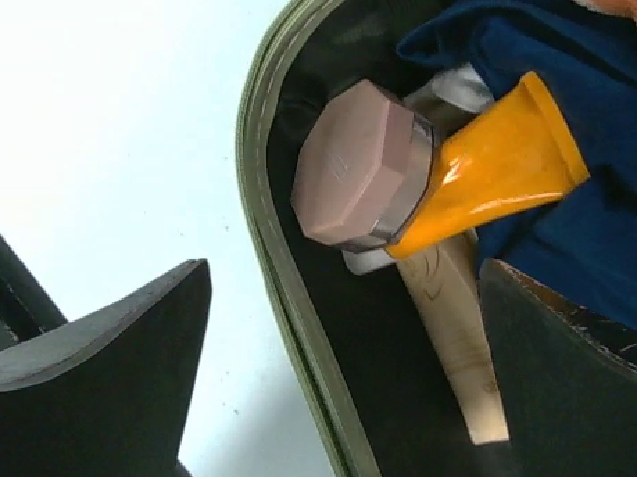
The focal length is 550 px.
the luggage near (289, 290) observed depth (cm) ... 20.8
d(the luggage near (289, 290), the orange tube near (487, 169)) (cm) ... 8.7
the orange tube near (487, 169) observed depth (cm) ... 19.7
